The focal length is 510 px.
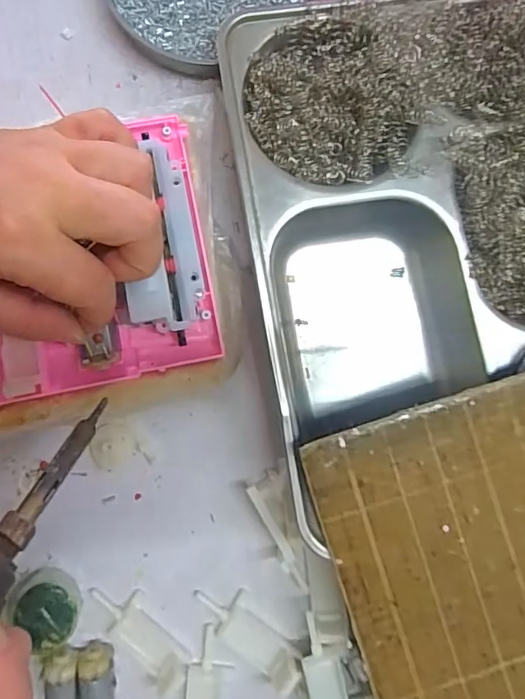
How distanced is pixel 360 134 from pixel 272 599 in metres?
0.25

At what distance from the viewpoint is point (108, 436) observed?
28.6 cm

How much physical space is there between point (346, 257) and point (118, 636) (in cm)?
23.4

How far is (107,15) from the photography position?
0.28m

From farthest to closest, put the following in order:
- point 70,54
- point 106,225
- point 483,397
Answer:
point 70,54 → point 483,397 → point 106,225

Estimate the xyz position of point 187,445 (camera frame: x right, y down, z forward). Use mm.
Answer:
(-44, 49, 297)

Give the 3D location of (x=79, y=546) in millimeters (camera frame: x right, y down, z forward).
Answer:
(-101, 102, 292)

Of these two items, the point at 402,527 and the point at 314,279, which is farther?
the point at 314,279

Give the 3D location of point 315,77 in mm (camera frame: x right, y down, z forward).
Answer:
(29, -149, 258)

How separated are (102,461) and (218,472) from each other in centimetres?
6.4

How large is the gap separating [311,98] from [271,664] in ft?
0.97

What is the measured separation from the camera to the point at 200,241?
0.25 meters

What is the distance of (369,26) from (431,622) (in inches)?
11.59

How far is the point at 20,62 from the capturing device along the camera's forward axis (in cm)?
28.0

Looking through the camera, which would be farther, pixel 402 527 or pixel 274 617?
pixel 274 617

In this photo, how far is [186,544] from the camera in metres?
0.30

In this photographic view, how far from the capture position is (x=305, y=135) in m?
0.26

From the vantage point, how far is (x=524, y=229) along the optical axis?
277 millimetres

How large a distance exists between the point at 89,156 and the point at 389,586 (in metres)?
0.23

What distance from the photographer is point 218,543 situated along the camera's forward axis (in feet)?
0.98

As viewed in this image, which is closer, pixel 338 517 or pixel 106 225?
pixel 106 225

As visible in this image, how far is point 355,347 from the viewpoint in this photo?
30.7cm

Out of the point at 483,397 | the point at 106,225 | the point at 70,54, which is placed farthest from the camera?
the point at 70,54
